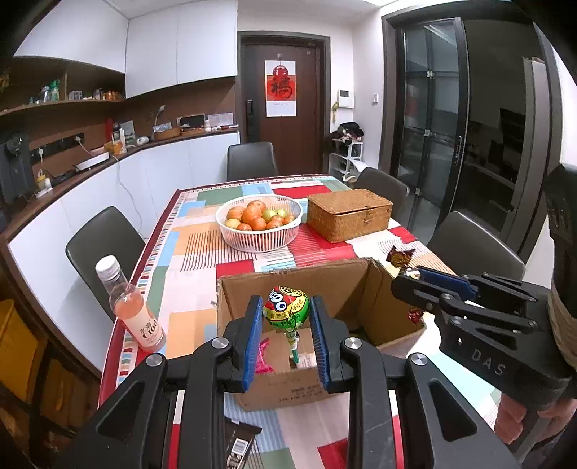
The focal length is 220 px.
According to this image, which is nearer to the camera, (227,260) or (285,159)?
(227,260)

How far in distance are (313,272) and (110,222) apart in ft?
2.788

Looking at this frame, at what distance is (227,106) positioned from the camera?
5.841 ft

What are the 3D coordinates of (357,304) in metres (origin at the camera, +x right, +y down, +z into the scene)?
(0.128, 0.106, 0.376)

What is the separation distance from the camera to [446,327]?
0.084 m

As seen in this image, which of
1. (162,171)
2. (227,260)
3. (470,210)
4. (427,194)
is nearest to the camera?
(227,260)

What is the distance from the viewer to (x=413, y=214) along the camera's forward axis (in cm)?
168.5

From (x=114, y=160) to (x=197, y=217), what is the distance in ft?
3.143

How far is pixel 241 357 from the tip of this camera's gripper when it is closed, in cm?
6.1

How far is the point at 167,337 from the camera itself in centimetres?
36.3

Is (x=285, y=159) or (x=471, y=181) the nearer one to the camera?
(x=471, y=181)

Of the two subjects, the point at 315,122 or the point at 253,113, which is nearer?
the point at 253,113

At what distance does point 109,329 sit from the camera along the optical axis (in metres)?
0.845

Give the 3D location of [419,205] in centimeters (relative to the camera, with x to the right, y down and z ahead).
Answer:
(112.6, -33.8, 161.3)

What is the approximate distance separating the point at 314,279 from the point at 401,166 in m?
1.897

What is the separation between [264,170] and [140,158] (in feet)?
3.602

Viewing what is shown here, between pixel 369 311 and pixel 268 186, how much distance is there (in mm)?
858

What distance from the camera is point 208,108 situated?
1.739 metres

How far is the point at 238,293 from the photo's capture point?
1.003ft

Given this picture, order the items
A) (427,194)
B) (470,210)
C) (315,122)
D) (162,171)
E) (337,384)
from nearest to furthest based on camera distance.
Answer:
1. (337,384)
2. (470,210)
3. (427,194)
4. (162,171)
5. (315,122)

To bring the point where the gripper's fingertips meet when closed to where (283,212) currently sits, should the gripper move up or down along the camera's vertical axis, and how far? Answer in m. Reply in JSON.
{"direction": "up", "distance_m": 0.138}

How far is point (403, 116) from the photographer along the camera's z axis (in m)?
1.482

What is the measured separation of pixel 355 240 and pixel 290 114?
6.790 feet

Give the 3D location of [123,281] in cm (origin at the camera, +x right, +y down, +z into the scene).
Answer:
(-24.9, 5.4, 27.0)

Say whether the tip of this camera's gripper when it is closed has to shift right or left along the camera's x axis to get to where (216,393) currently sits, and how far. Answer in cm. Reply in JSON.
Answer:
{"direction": "left", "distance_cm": 2.1}

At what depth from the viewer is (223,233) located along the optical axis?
605mm

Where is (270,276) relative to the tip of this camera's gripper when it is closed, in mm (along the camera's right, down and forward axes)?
(-21, 8, 171)
